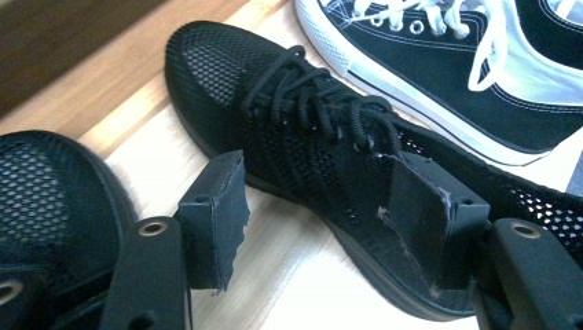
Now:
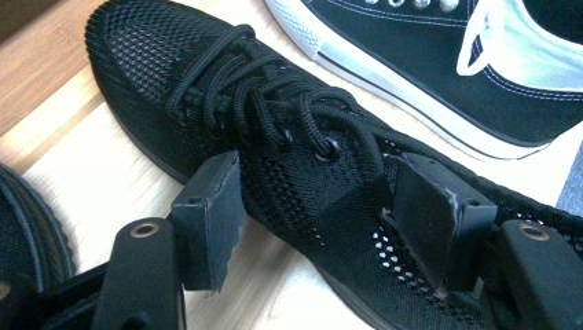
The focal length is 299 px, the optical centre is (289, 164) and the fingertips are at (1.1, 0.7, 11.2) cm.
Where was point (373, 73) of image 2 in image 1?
[396, 89]
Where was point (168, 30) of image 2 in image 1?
[234, 49]
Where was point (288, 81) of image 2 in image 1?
[334, 91]
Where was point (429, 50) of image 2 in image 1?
[444, 70]
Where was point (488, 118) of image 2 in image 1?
[496, 128]
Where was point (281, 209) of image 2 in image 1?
[327, 191]
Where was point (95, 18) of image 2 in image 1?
[175, 38]
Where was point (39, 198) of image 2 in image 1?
[117, 181]
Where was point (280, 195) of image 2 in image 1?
[326, 180]
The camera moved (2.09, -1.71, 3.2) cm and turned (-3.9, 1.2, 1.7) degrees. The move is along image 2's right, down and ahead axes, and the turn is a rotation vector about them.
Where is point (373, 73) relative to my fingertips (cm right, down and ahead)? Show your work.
Match in image 1: (396, 89)
Lens distortion: small
With the camera's turn undone = (396, 89) rotated by (3.9, -1.2, -1.7) degrees = (388, 64)
Disparity in x = 388 - 373 = 15 px
Pixels from centre = 388 - 289 = 99 px
Depth = (focal length · move right - pixels from centre · move ahead) / disparity = (299 · 2.09 - 99 · 3.2) / 15 = (624.91 - 316.8) / 15 = 308.11 / 15 = 20.5 cm
Right of the camera = (x - centre x) · depth / focal length = (373 - 289) · 20.5 / 299 = 5.8 cm
Down from the camera = (y - centre y) · depth / focal length = (73 - 164) · 20.5 / 299 = -6.2 cm
Offset = (right, down, depth) - fingertips = (5.8, -6.2, 20.5) - (1.1, 0.7, 11.2) = (4.7, -6.9, 9.3) cm
Between the fingers? no
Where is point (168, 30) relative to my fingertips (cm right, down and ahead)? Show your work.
Match in image 1: (234, 49)
Lens distortion: small
With the camera's turn undone = (234, 49) rotated by (3.9, -1.2, -1.7) degrees = (222, 26)
Disparity in x = 222 - 168 = 54 px
Pixels from centre = 222 - 289 = -67 px
Depth = (focal length · move right - pixels from centre · move ahead) / disparity = (299 · 2.09 - (-67) · 3.2) / 54 = (624.91 - (-214.4)) / 54 = 839.31 / 54 = 15.5 cm
Right of the camera = (x - centre x) · depth / focal length = (168 - 289) · 15.5 / 299 = -6.3 cm
Down from the camera = (y - centre y) · depth / focal length = (30 - 164) · 15.5 / 299 = -6.9 cm
Offset = (right, down, depth) - fingertips = (-6.3, -6.9, 15.5) - (1.1, 0.7, 11.2) = (-7.4, -7.6, 4.3) cm
Between the fingers? no
